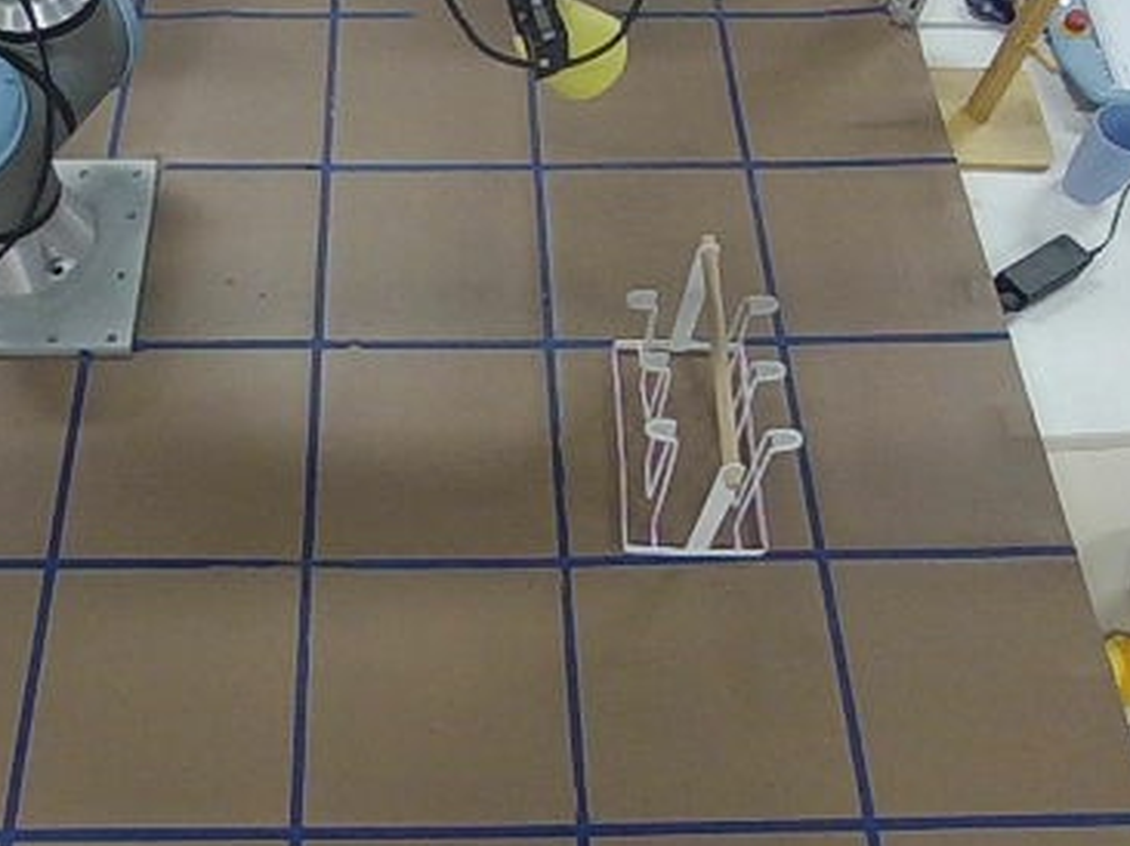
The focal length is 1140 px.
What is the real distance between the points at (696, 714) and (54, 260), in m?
0.766
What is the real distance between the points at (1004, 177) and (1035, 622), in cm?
61.1
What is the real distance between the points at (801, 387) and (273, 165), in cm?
62.8
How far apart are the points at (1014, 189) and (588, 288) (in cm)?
57.2
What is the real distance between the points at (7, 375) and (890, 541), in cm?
88.2
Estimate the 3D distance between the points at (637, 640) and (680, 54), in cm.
74.1
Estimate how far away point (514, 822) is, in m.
0.950
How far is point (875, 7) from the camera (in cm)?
140.6
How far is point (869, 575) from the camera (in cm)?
105.2
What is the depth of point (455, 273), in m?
1.224
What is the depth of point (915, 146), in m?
1.306
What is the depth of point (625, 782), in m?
0.962
